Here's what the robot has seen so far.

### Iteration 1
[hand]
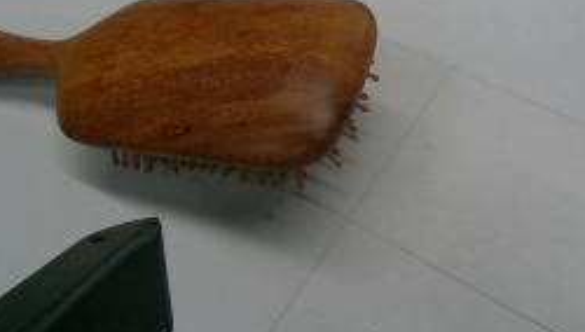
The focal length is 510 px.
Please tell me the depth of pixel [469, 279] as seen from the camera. 19.0 centimeters
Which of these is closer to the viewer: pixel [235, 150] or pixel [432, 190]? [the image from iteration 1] pixel [235, 150]
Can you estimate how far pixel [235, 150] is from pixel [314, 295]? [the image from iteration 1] 6.5 centimeters

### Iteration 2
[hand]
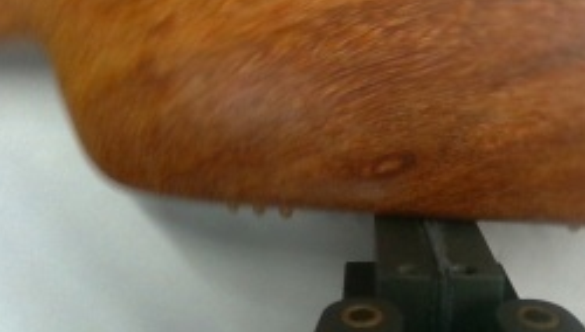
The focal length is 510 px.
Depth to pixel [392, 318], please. 6.8 centimeters
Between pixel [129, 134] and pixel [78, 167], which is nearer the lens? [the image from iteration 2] pixel [129, 134]
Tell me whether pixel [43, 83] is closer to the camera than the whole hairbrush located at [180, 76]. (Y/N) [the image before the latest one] N

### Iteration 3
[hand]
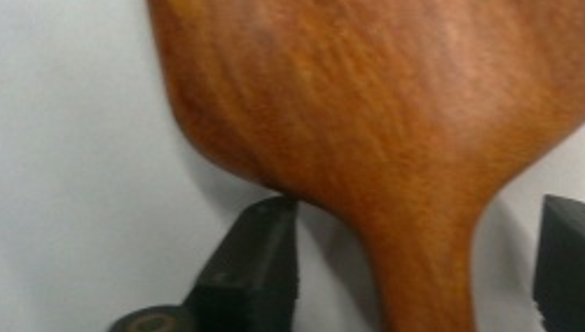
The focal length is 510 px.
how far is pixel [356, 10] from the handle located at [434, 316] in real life 4.5 centimeters
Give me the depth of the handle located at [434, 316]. 7.1 centimeters
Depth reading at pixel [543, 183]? 11.1 centimeters
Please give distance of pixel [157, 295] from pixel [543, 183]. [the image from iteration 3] 9.2 centimeters

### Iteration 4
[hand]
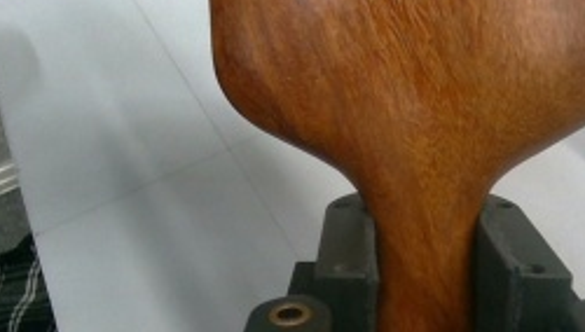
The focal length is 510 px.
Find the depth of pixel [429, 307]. 8.1 centimeters
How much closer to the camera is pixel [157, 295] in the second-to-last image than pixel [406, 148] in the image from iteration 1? 10.5 centimeters
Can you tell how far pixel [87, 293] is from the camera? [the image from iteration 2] 14.1 centimeters
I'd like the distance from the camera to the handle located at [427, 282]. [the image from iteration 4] 8.2 centimeters
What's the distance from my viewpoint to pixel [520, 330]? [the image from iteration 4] 6.8 centimeters
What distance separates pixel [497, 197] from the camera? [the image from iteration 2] 7.6 centimeters
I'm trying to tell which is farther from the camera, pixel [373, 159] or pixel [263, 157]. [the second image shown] pixel [263, 157]
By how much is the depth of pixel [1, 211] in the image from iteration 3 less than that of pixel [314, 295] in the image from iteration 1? 7.1 centimeters
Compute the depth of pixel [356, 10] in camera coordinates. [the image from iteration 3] 7.1 centimeters
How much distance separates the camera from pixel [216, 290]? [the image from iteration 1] 20.9 centimeters
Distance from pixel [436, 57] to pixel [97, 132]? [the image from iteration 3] 8.7 centimeters
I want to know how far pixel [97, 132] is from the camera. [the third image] 12.8 centimeters
